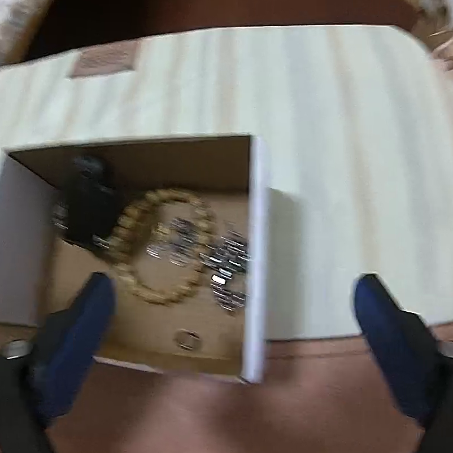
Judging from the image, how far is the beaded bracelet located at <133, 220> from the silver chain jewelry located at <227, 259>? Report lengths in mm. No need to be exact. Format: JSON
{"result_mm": 73}
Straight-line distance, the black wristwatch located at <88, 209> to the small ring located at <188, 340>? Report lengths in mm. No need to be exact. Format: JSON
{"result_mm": 103}
